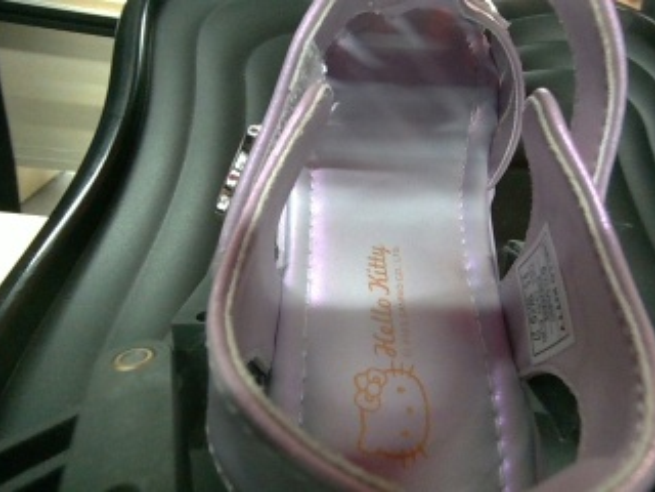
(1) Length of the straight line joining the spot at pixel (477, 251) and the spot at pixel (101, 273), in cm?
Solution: Around 10.5 cm, point to point.
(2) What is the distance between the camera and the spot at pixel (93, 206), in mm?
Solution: About 139 mm.
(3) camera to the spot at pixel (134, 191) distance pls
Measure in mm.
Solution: The spot at pixel (134, 191) sits about 149 mm away.
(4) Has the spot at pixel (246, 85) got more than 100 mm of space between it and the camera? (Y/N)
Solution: Y
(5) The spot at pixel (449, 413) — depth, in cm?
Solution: Roughly 8.0 cm.
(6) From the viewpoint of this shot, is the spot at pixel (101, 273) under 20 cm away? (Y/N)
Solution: Y
